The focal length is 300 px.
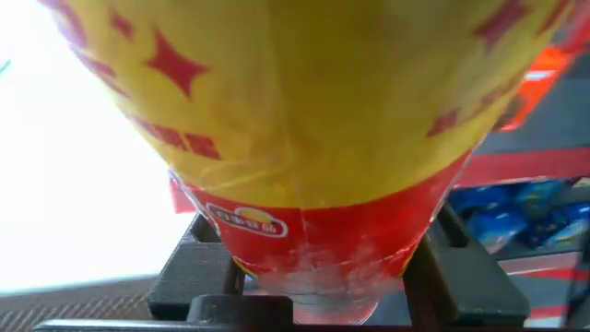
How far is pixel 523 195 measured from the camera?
668 mm

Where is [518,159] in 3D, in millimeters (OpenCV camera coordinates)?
(288, -15, 386)

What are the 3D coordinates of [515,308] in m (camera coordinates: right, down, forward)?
(0.047, 0.029, 0.064)

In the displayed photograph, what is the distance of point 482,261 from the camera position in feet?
0.247

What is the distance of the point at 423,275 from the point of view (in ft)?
0.264

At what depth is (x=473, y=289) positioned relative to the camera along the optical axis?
6.8 cm

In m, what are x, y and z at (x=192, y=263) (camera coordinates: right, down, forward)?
(-0.026, 0.024, 0.077)

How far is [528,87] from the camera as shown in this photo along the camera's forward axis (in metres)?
0.329

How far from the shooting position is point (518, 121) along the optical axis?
1.225 feet

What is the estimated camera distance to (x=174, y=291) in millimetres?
70

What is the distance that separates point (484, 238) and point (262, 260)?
2.231 ft

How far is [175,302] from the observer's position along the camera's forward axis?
0.068 m

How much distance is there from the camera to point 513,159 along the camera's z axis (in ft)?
1.262
